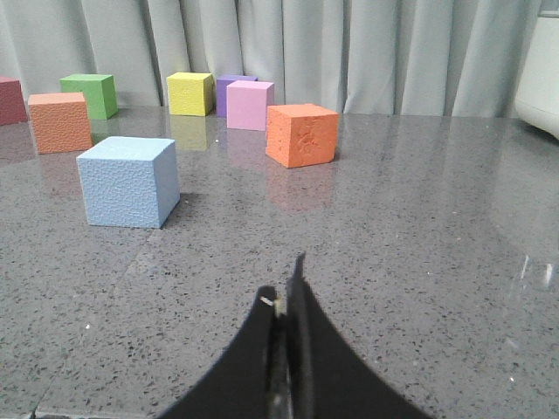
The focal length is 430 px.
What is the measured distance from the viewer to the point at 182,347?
0.763 feet

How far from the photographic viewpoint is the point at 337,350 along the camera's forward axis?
0.081 m

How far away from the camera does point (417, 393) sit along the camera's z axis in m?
0.209

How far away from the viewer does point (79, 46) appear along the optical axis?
2.396 ft

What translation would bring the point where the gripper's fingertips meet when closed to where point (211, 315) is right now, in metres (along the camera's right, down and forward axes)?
(-0.041, 0.037, 0.140)

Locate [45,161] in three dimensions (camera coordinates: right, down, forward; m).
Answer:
(-0.262, -0.043, 0.492)

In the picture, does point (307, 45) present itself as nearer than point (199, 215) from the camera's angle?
No

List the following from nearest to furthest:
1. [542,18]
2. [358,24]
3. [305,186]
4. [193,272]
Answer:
1. [193,272]
2. [305,186]
3. [542,18]
4. [358,24]

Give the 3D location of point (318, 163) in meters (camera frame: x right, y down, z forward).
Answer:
(0.050, -0.043, 0.510)

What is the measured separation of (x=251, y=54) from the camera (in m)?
0.728

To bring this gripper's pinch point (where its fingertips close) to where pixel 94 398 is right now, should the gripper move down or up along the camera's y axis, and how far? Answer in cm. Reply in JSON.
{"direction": "down", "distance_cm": 6.1}

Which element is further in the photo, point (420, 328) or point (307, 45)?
point (307, 45)

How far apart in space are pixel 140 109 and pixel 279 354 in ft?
2.341

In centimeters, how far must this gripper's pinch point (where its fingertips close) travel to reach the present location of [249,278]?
17.9

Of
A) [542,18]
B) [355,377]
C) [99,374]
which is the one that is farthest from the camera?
[542,18]

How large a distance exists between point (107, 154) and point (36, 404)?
0.635ft

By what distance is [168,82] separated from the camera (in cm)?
69.0

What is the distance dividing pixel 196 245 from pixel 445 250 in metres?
0.191

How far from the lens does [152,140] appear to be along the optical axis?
1.242 ft

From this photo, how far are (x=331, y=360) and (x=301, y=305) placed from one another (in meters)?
0.022

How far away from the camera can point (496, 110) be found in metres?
0.750

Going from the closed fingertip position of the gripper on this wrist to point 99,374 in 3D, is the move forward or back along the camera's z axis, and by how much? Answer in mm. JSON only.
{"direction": "forward", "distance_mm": 98}

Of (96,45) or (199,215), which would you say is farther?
(96,45)

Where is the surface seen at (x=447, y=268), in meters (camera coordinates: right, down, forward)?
(0.123, 0.049, 0.310)

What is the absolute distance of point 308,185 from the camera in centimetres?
44.9

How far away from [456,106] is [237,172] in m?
0.467

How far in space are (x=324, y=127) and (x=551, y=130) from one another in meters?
0.334
